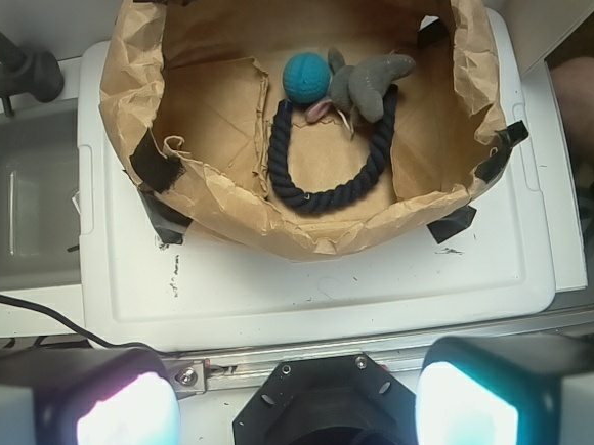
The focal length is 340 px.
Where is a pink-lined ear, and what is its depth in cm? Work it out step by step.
Pixel: (320, 107)
Edges: (306, 121), (330, 98)
Size in pixels = sqrt((330 - 306)^2 + (121 - 98)^2) = 33 px
Real size ≈ 2.7 cm
Distance = focal length * real size / size in pixels = 340 * 2.7 / 33 = 27.8 cm
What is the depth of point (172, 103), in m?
0.304
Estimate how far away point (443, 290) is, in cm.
28.6
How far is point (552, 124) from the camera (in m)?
0.298
